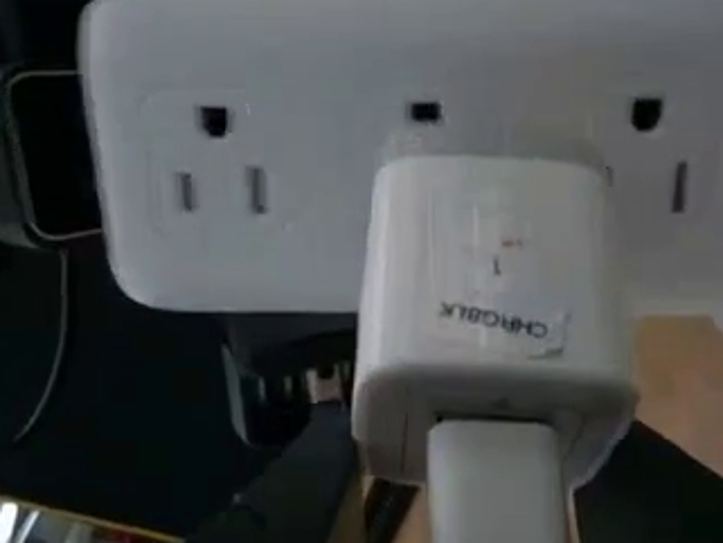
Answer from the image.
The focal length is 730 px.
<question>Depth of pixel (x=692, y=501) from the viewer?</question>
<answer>Maybe 71 mm.</answer>
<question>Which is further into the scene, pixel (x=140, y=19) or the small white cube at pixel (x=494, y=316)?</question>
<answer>My answer is pixel (x=140, y=19).</answer>
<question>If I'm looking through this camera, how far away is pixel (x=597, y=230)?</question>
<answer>Pixel (x=597, y=230) sits about 90 mm away.</answer>
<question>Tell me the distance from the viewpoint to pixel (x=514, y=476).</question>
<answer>I'd say 80 mm.</answer>
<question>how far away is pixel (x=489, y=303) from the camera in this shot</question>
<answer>That's 85 mm.</answer>
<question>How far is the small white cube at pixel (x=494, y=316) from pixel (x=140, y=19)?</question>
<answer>~64 mm</answer>
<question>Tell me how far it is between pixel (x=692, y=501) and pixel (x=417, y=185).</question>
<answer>About 48 mm apart.</answer>
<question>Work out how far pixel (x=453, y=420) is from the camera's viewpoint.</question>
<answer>Pixel (x=453, y=420) sits about 84 mm away.</answer>
